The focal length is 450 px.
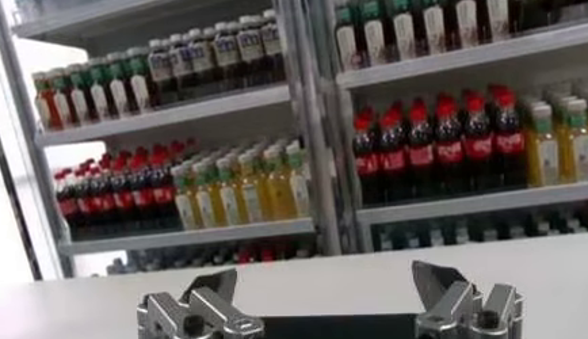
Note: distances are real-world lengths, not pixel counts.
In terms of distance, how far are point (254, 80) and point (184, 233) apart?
486mm

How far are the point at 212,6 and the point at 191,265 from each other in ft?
2.79

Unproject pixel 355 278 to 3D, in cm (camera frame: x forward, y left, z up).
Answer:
(63.8, -8.9, -15.6)

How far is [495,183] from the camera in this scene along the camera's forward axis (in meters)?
1.10

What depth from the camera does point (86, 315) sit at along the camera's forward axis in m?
0.71

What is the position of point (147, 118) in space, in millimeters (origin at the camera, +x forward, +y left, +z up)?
(1313, 421, 145)

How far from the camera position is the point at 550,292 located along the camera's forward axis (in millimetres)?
501

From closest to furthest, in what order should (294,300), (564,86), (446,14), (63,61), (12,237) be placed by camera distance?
(294,300) → (446,14) → (564,86) → (63,61) → (12,237)

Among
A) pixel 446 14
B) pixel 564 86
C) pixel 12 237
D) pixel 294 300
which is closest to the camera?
pixel 294 300

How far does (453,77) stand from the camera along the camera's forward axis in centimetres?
134.3

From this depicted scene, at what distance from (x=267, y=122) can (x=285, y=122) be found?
0.204ft

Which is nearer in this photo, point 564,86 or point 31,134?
point 564,86

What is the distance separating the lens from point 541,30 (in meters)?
1.02

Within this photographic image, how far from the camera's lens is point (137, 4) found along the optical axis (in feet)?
4.34

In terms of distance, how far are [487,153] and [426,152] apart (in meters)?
0.14

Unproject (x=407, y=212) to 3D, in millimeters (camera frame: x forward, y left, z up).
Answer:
(1135, -290, -109)

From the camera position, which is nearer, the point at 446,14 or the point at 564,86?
the point at 446,14

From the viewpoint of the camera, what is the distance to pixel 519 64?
4.258 feet

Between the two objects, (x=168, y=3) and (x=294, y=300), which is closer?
(x=294, y=300)

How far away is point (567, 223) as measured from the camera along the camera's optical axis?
1.17 m

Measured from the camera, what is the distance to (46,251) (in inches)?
94.07

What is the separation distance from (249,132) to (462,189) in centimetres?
75.3

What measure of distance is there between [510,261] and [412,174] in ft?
1.90
